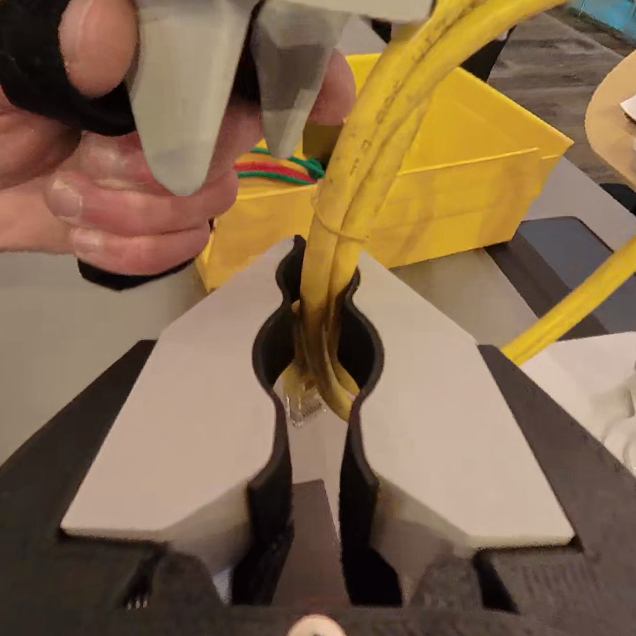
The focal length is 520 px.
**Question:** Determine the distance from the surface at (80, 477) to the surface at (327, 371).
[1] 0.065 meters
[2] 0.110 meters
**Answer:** [1] 0.065 meters

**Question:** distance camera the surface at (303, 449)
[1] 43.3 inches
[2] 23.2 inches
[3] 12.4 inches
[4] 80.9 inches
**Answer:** [3] 12.4 inches

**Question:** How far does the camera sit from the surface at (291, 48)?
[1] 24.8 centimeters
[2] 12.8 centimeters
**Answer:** [2] 12.8 centimeters

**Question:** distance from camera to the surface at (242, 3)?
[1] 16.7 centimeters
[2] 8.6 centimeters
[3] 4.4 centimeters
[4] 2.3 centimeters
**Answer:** [2] 8.6 centimeters

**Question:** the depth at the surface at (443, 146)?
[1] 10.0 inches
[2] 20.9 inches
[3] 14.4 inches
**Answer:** [2] 20.9 inches

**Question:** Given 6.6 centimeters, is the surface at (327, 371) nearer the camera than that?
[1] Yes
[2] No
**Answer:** [2] No

